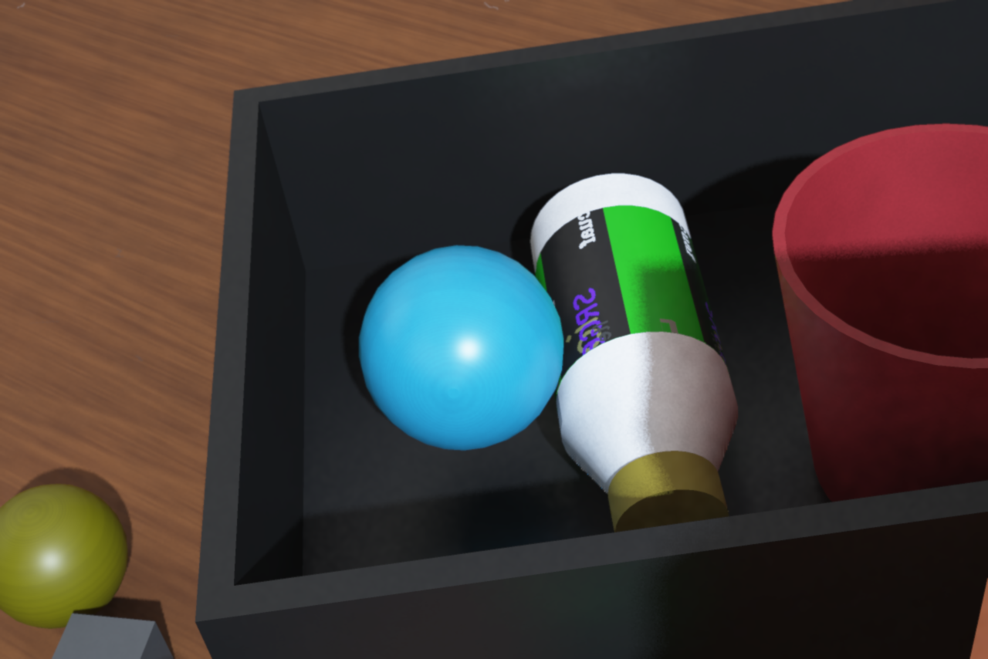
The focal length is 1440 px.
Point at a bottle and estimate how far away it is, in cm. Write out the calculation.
Pixel: (636, 350)
Edges: (563, 362), (718, 337)
Apparent span = √((718 - 563)² + (362 - 337)²) = 157 px
Actual span ≈ 4.4 cm
Distance from the camera = focal length × actual span / apparent span = 1440 × 4.4 / 157 = 40.4 cm
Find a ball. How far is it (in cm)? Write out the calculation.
Pixel: (59, 555)
Edges: (64, 484), (64, 626)
Apparent span = 626 - 484 = 142 px
Actual span ≈ 3.8 cm
Distance from the camera = focal length × actual span / apparent span = 1440 × 3.8 / 142 = 38.5 cm
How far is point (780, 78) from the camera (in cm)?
46.1
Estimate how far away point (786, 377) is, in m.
0.440
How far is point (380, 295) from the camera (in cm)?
39.0
